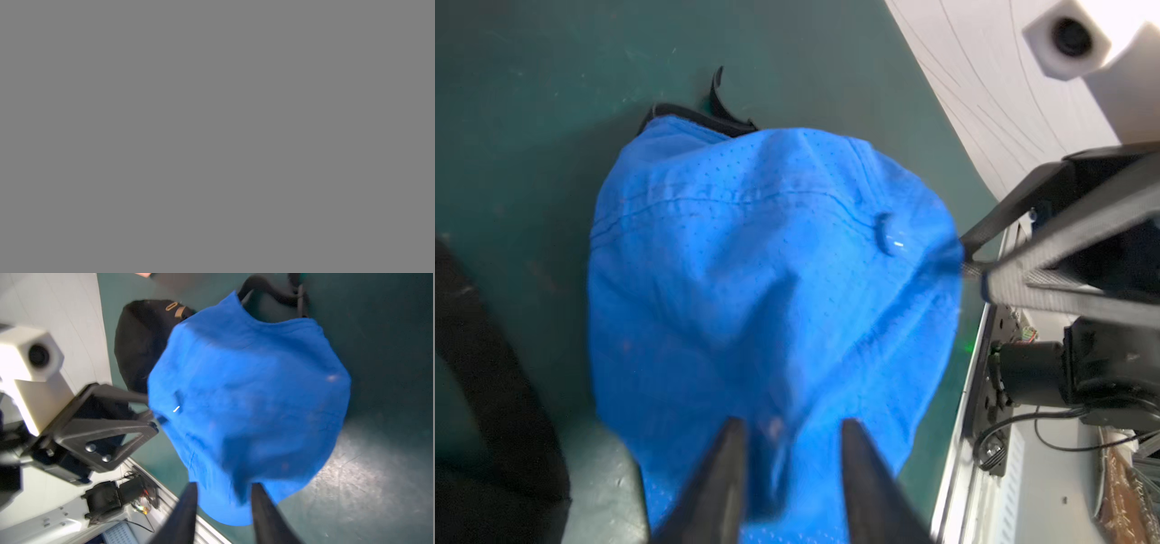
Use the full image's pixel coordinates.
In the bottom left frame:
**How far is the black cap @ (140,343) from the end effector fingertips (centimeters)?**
26.1 centimetres

